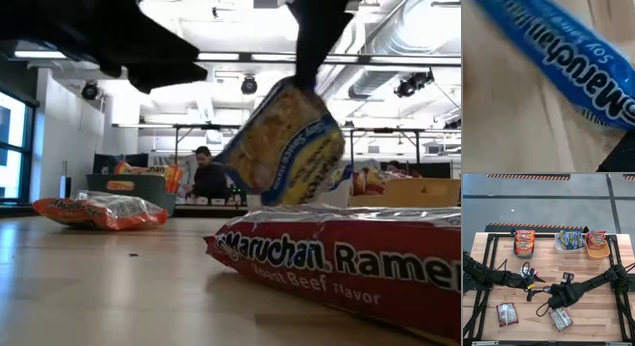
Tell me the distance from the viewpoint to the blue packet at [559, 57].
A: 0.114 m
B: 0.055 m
A
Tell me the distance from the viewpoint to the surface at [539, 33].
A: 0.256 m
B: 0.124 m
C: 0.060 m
B
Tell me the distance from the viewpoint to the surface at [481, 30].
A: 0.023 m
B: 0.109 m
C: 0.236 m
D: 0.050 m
C
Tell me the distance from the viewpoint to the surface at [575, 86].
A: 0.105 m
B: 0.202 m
A
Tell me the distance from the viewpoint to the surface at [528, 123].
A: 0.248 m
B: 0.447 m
A
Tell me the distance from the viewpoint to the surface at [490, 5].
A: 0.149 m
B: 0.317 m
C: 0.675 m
A
